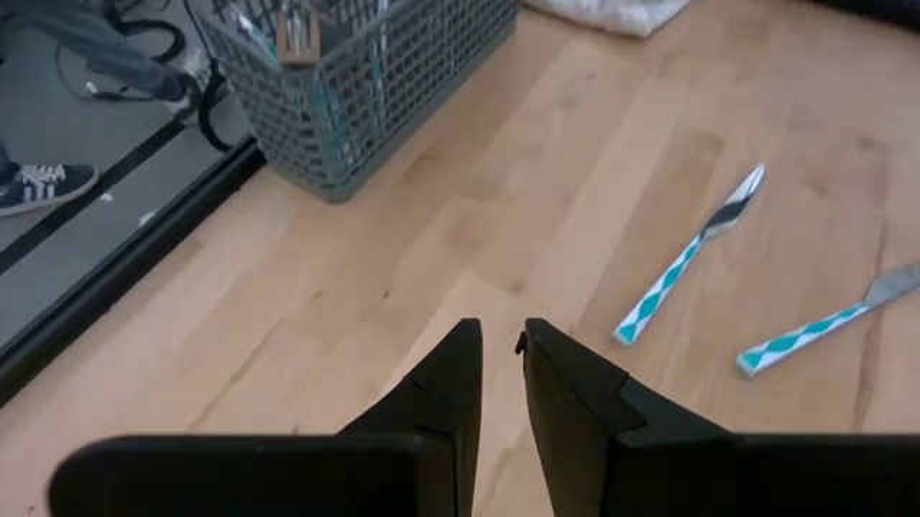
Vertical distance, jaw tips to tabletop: 210 millimetres.
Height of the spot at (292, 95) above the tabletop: 110 millimetres.
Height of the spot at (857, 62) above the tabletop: 0 millimetres.
